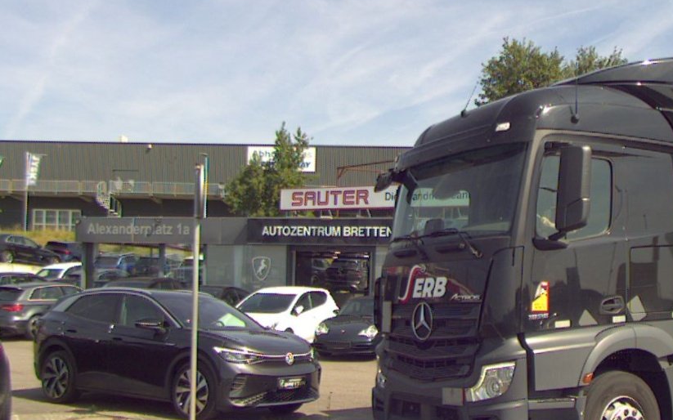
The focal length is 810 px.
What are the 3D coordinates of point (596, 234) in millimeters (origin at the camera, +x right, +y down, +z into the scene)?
(2266, 193, 6787)

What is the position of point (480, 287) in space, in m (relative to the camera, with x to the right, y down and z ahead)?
(1.34, 0.68, 7.30)

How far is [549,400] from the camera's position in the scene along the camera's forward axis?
653 centimetres

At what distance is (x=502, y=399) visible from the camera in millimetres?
7177

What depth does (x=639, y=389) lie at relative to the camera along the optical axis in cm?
689

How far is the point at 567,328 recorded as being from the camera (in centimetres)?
680

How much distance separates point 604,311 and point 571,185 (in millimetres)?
1104

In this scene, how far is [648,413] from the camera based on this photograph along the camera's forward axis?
686 centimetres

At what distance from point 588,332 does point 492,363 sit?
3.06 feet

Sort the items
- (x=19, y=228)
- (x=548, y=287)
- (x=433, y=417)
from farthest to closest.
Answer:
(x=19, y=228) → (x=433, y=417) → (x=548, y=287)

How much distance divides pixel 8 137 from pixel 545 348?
7775 cm

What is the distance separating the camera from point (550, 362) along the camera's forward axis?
682 cm

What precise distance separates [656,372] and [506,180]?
9.48ft

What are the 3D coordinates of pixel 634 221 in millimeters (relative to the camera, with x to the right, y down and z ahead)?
(2623, 93, 6851)

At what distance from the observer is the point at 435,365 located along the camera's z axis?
7988mm

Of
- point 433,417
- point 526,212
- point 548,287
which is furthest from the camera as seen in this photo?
point 526,212

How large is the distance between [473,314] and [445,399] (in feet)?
3.01

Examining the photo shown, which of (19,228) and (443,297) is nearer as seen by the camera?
(443,297)

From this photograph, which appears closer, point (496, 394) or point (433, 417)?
point (496, 394)

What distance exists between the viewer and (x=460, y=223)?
320 inches

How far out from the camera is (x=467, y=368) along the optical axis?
742cm

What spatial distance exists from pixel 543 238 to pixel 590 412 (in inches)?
60.2

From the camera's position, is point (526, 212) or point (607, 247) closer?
point (607, 247)
